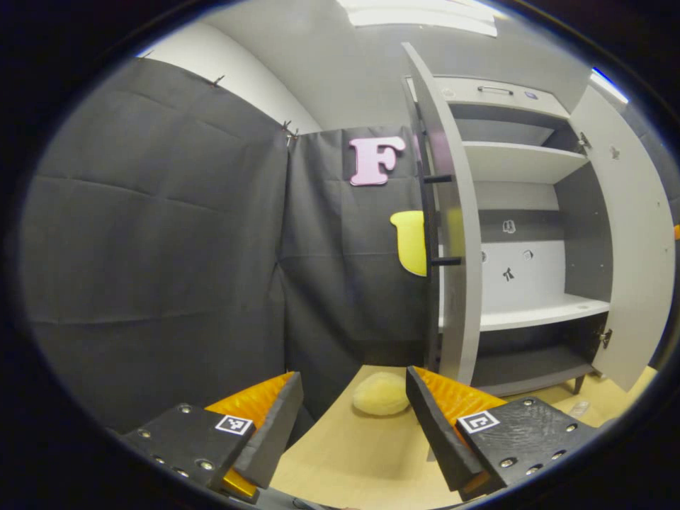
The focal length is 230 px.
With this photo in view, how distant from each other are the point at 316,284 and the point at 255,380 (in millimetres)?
590

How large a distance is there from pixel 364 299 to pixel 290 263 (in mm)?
417

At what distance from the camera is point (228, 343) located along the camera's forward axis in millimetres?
746

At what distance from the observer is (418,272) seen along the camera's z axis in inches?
35.46

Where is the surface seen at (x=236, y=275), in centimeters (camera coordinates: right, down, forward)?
(-42.0, 9.4, 85.1)

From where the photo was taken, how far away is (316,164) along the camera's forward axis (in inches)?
46.10

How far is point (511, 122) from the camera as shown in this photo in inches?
16.93

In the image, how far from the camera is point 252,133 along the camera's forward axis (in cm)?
96.8

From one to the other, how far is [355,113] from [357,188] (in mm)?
2378

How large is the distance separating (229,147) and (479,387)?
131.4 centimetres

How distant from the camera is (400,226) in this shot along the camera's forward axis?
37.67 inches

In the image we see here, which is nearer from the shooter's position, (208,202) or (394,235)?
(208,202)

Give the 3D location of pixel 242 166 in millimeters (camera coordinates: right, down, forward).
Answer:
(-460, -468, 915)

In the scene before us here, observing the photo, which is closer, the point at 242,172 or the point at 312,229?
the point at 242,172

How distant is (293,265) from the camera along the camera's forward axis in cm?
110.9

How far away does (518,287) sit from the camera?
58.4 cm

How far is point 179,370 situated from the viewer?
51.3 centimetres

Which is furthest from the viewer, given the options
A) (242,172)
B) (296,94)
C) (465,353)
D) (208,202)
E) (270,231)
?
(296,94)

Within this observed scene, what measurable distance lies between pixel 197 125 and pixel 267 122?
1.777 feet

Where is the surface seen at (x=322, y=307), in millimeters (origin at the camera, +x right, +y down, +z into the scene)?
(-84, 281, 1035)

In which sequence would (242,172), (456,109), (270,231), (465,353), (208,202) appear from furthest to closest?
(270,231), (242,172), (208,202), (456,109), (465,353)

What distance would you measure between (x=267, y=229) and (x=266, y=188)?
0.247 m

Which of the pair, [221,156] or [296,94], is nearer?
[221,156]
